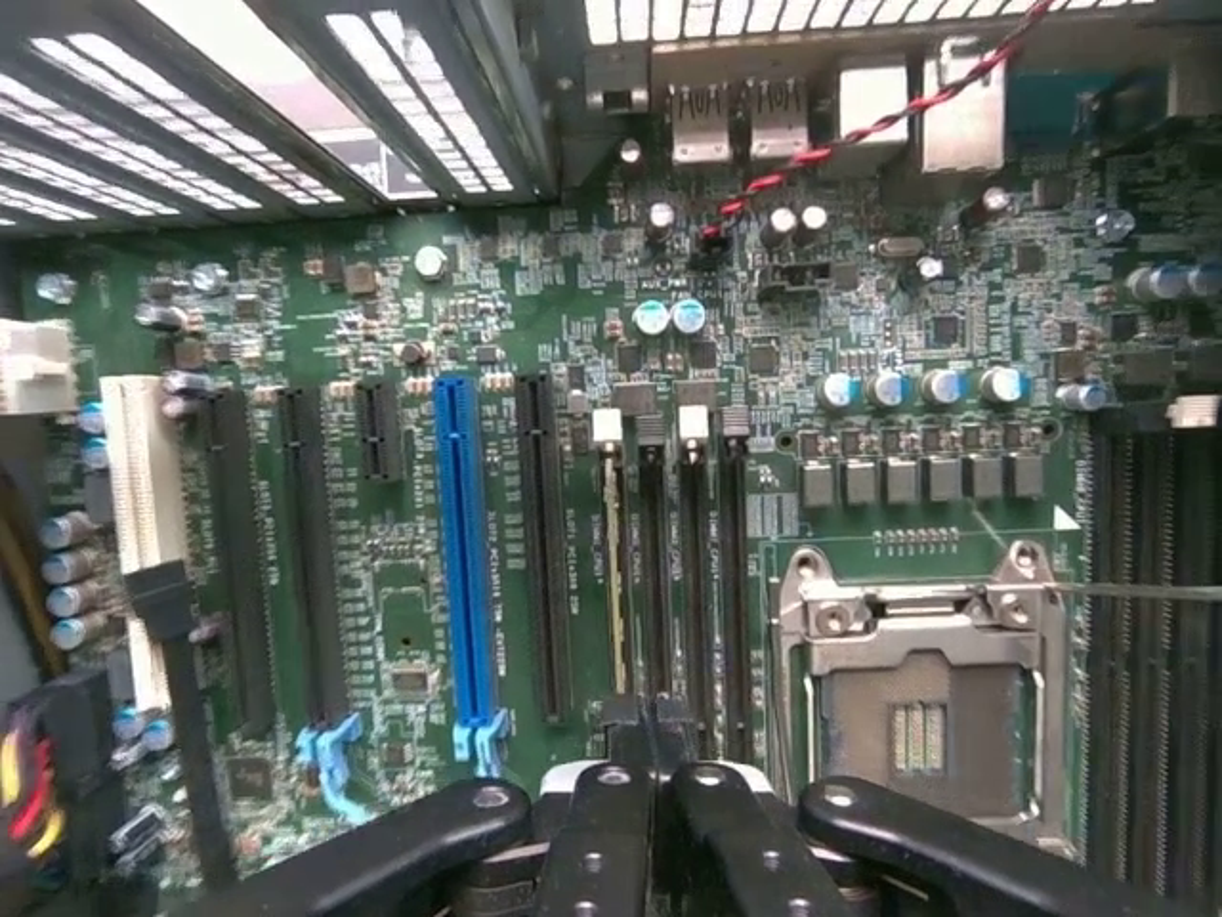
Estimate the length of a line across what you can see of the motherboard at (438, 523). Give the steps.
Physical size ≈ 26.8 cm
Edges: (62, 540), (1092, 494)
Size in pixels = √((1092 - 62)² + (540 - 494)²) = 1031 px
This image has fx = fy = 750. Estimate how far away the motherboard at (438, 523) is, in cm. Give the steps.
Distance from the camera = focal length × physical size / size in pixels = 750 × 26.8 / 1031 = 19.5 cm
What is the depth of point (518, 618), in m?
0.20
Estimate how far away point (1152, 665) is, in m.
0.19
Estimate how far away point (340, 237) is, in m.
0.19
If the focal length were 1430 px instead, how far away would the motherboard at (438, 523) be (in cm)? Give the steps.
Distance from the camera = focal length × physical size / size in pixels = 1430 × 26.8 / 1031 = 37.2 cm
